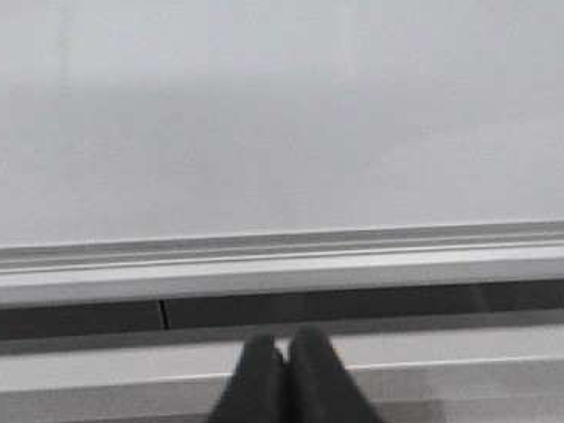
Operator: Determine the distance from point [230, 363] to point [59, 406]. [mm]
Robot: ~62 millimetres
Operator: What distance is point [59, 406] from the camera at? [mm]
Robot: ~265 millimetres
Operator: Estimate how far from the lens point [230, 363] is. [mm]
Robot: ~256 millimetres
